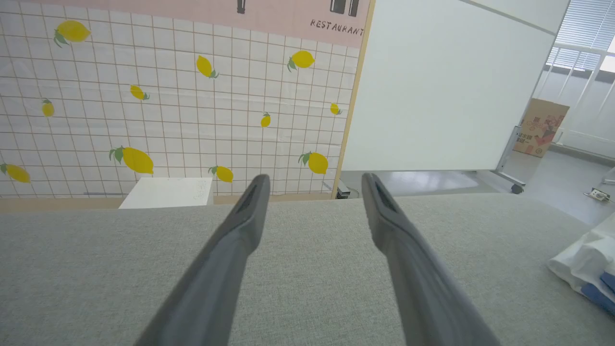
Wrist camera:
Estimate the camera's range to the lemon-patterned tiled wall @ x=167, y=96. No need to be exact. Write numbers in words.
sixty-eight centimetres
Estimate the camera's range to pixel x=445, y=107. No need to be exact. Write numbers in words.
one hundred sixteen centimetres
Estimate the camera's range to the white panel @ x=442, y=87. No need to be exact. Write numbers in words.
one hundred eleven centimetres
